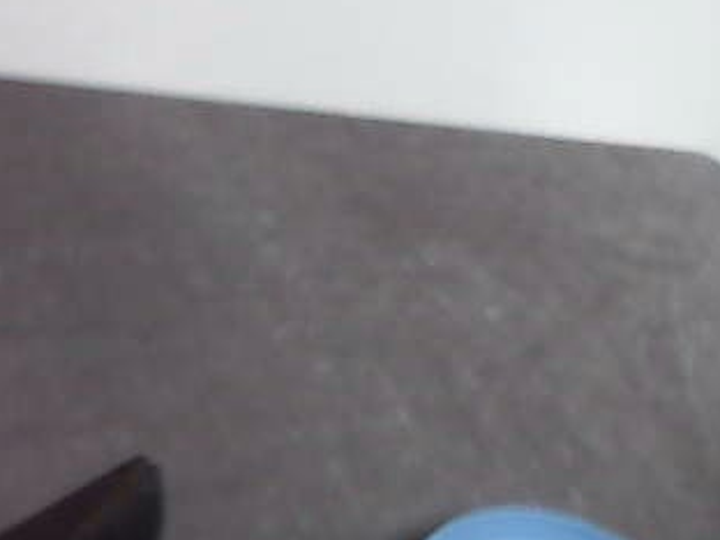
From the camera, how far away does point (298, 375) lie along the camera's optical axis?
25.52 inches

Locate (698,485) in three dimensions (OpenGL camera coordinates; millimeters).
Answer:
(229, -148, -697)

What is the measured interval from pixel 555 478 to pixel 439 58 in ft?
1.504

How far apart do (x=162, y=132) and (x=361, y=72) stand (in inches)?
8.05

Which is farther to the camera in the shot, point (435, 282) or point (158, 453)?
point (435, 282)

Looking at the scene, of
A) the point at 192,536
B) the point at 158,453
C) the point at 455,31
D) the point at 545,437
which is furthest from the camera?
the point at 455,31

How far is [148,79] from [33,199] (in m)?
0.197

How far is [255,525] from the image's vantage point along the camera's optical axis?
1.786 feet

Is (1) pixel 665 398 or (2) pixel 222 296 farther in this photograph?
(1) pixel 665 398

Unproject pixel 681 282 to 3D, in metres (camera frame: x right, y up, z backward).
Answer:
(0.294, -0.013, -0.933)

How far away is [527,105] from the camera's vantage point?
1.052 meters

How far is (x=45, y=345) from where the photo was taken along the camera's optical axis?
0.599m

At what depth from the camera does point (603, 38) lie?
1037mm

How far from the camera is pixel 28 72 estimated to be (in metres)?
0.815

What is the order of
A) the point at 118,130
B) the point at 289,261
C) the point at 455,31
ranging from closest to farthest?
the point at 289,261 < the point at 118,130 < the point at 455,31

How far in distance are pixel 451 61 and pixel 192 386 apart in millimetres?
482

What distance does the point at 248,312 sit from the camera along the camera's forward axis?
2.229 feet

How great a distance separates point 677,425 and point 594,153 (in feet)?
1.423

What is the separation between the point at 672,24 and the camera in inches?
41.97

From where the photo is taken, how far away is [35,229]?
67.3 centimetres

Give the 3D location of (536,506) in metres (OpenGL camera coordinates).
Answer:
(0.105, -0.142, -0.625)

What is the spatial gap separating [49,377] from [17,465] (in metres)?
0.063

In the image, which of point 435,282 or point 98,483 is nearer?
point 98,483
